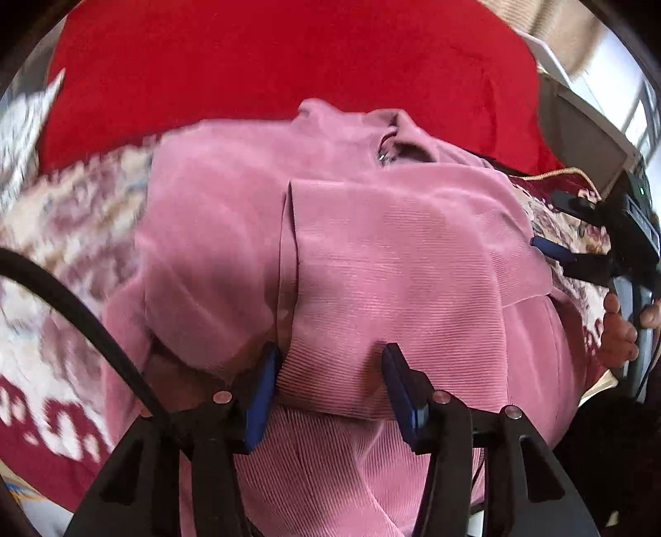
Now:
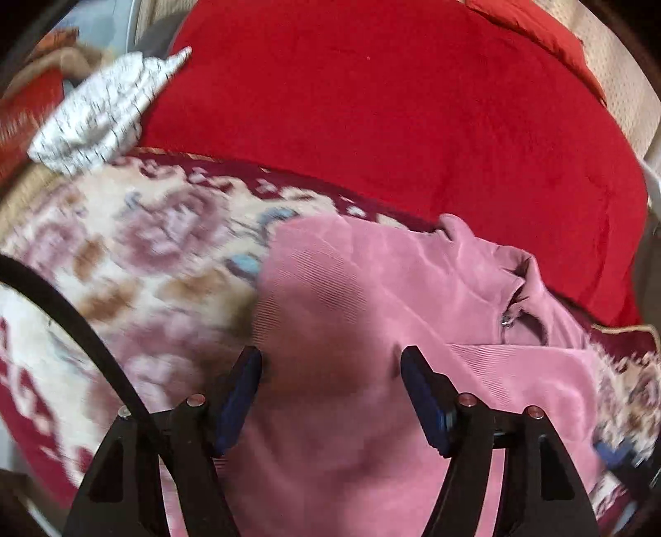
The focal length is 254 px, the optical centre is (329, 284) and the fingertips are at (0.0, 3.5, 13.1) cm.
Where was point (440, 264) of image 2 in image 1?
[305, 135]
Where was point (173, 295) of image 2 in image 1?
[90, 234]
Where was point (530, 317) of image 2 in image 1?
[410, 149]
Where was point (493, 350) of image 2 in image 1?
[373, 173]
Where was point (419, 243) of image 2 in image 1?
[282, 126]
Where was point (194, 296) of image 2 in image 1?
[105, 225]
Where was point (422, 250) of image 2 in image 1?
[286, 130]
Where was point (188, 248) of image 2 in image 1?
[96, 205]
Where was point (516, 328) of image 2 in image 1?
[398, 162]
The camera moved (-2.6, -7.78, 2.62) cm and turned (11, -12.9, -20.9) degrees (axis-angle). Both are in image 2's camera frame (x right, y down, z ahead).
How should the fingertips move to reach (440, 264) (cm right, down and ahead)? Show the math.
Same point in image 1: (305, 135)
Lens distortion: too large to triangulate
Depth by eye ≈ 21.0 cm
Right of the camera ≈ 9.9 cm
Down from the camera ≈ -1.8 cm
Offset = (right, down, depth) - fingertips = (9.9, -1.8, 21.0) - (0.0, 3.5, 13.1) = (9.9, -5.3, 7.9) cm
Is that point where the fingertips would close? no
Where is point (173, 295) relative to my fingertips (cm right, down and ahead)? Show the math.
Same point in image 1: (90, 234)
Lens distortion: too large to triangulate
Depth by eye ≈ 15.4 cm
Right of the camera ≈ -10.9 cm
Down from the camera ≈ 0.8 cm
Offset = (right, down, depth) - fingertips = (-10.9, 0.8, 15.4) - (0.0, 3.5, 13.1) = (-10.9, -2.7, 2.3) cm
Is that point where the fingertips would close? no
